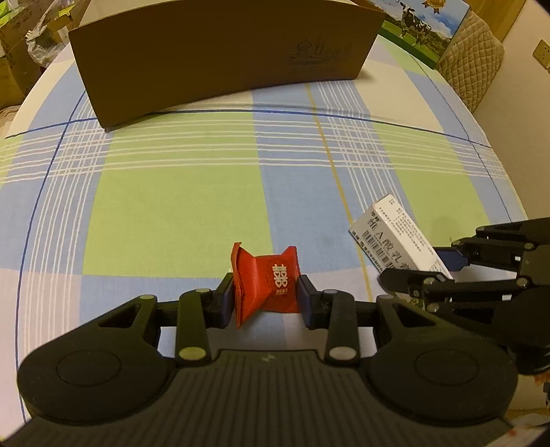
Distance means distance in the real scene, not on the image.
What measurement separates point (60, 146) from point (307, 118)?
0.276 m

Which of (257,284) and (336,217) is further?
(336,217)

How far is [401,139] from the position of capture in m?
0.278

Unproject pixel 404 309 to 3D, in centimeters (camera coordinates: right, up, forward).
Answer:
(5.1, -3.4, 8.3)

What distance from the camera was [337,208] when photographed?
215 millimetres

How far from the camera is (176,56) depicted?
7.32 inches

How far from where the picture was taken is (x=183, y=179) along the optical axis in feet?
0.673

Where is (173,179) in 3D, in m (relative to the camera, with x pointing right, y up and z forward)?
(-0.081, 0.033, 0.203)

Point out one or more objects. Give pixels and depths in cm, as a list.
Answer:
- checked tablecloth [179,213]: 19.1 cm
- big brown cardboard box [220,58]: 21.0 cm
- red candy packet [265,282]: 13.4 cm

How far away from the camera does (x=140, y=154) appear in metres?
0.210

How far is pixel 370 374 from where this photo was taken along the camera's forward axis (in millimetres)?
50

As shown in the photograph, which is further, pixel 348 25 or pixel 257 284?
pixel 348 25

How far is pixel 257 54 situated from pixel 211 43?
0.178 feet

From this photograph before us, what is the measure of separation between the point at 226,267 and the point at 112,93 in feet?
0.616

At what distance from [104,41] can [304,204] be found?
219mm

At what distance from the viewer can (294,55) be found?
24.3 centimetres

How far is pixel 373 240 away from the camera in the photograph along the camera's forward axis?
7.27 inches

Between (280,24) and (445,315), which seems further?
(280,24)
